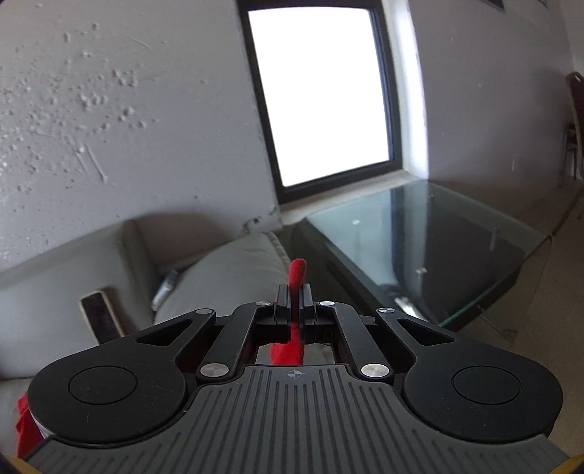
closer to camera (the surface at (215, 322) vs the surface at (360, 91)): the surface at (215, 322)
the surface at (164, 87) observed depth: 18.5 inches
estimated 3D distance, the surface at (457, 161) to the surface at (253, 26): 31.4 inches
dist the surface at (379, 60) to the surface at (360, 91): 5.4 inches
